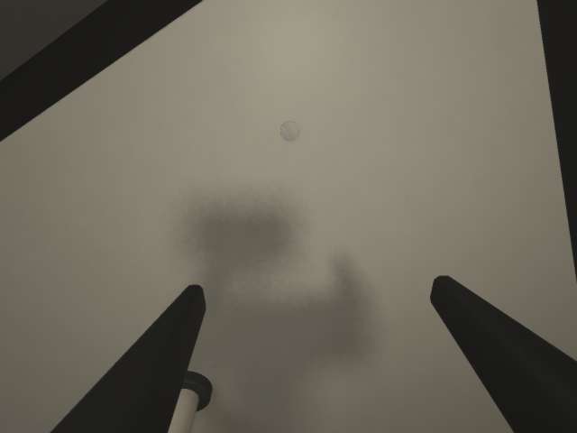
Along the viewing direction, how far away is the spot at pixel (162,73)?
31.3 cm
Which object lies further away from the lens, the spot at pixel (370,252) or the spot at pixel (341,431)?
the spot at pixel (341,431)
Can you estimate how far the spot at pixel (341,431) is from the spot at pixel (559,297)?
47.3 cm
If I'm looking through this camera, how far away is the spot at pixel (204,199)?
37.5 cm
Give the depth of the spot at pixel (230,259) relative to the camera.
41.3 cm
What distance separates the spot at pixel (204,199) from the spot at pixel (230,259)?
9.6 cm
